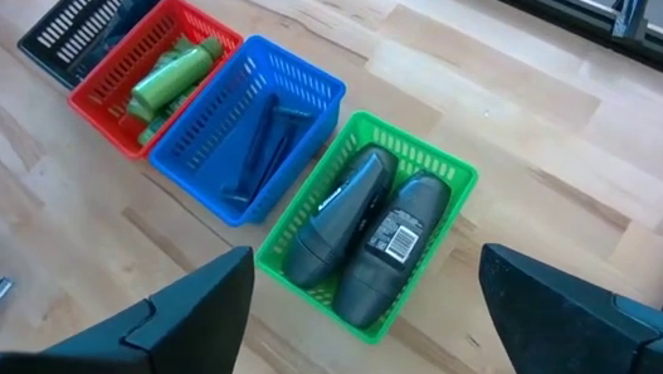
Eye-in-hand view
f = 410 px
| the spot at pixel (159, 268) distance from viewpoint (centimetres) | 38.8 |
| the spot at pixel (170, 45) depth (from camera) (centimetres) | 45.5 |
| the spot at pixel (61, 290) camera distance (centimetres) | 39.7 |
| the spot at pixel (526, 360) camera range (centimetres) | 8.4 |
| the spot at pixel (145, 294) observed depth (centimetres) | 38.2 |
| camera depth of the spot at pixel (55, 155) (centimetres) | 45.4 |
